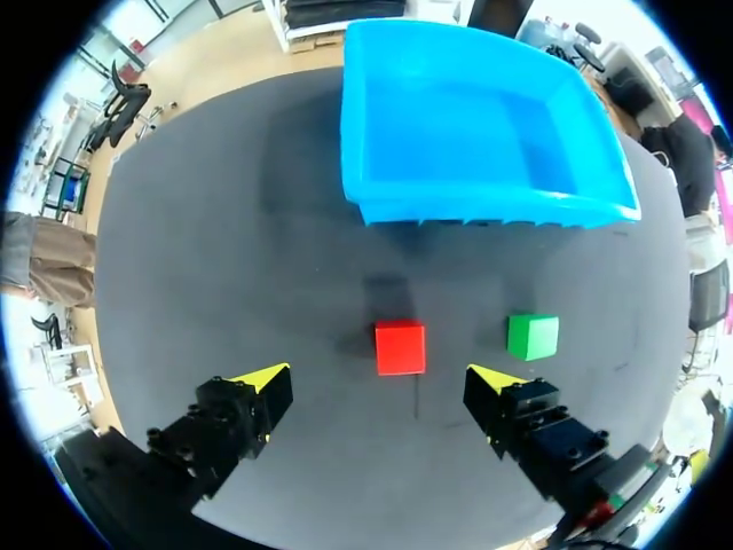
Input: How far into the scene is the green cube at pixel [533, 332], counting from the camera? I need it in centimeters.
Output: 13.7
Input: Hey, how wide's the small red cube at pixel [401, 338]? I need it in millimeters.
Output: 28
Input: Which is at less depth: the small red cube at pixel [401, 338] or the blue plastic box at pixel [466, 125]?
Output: small red cube
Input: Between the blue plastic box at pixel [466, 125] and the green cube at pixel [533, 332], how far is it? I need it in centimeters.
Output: 17.3
